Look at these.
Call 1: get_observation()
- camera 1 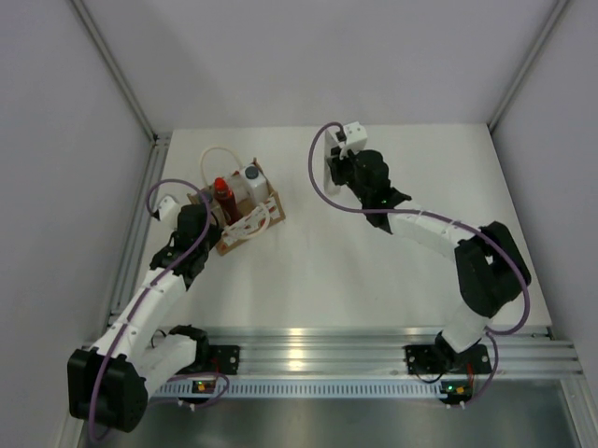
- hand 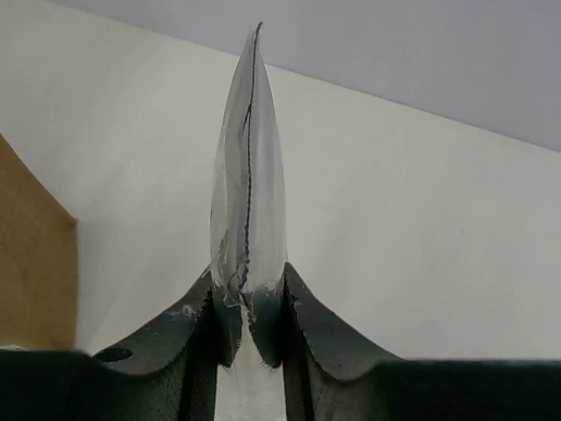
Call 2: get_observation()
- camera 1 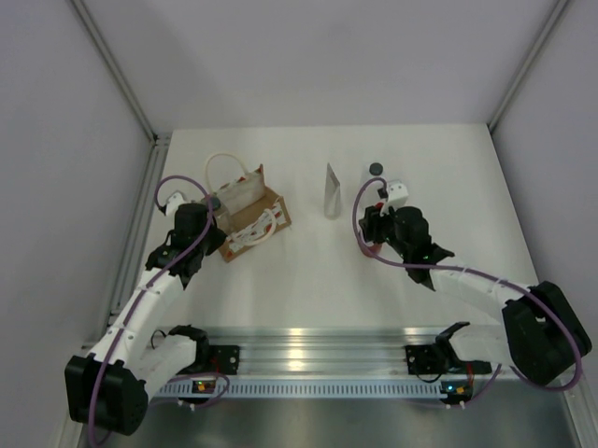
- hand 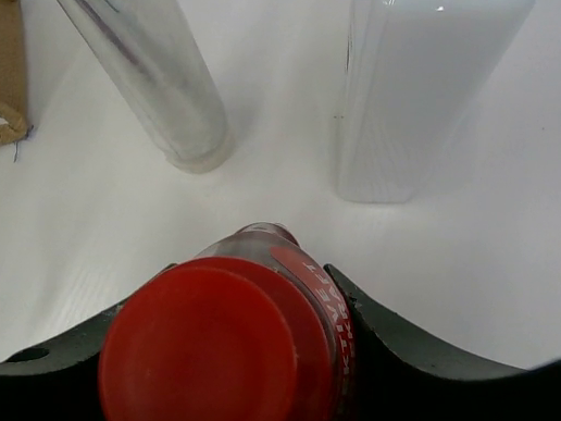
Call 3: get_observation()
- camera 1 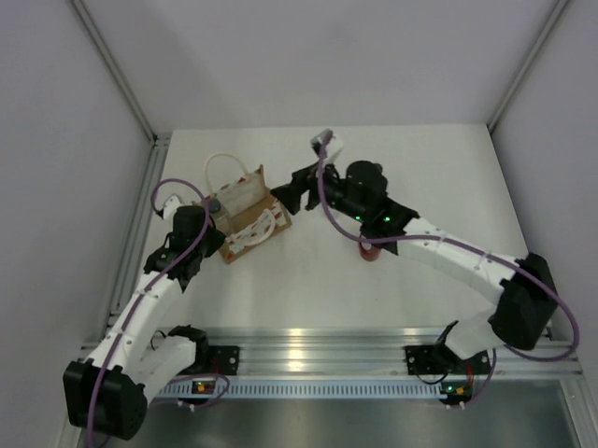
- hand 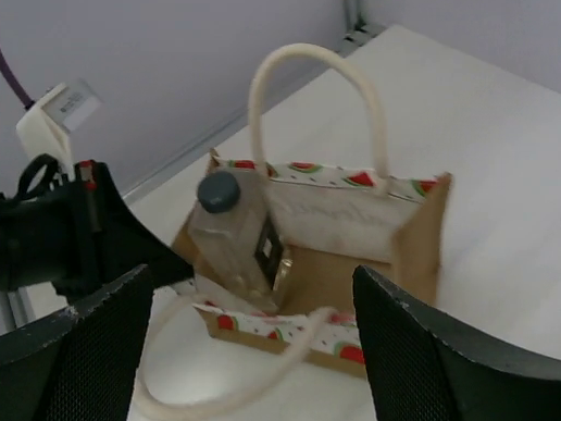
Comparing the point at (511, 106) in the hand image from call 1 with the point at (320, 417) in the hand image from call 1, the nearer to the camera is the point at (320, 417) in the hand image from call 1.
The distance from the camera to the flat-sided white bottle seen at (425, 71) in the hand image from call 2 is 14.3 cm.
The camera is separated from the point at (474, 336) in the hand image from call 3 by 8.9 cm.
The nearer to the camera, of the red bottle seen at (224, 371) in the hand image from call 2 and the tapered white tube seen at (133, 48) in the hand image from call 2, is the red bottle.
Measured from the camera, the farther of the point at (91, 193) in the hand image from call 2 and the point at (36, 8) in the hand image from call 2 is the point at (36, 8) in the hand image from call 2.
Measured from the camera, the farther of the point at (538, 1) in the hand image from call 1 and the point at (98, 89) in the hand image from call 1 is the point at (98, 89) in the hand image from call 1.
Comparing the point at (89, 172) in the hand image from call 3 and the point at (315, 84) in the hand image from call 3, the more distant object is the point at (315, 84) in the hand image from call 3.
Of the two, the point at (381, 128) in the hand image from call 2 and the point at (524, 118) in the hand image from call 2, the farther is the point at (524, 118) in the hand image from call 2.
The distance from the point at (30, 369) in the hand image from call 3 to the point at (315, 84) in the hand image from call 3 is 65.7 cm.
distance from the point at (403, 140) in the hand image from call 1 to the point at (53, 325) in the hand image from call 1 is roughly 36.2 cm
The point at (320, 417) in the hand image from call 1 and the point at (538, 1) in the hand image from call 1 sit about 38.5 cm from each other.
